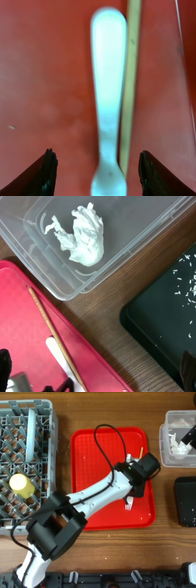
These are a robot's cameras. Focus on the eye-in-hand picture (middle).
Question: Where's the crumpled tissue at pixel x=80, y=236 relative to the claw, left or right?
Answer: Left.

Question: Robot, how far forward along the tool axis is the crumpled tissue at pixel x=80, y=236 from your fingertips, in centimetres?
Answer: 22.2 centimetres.

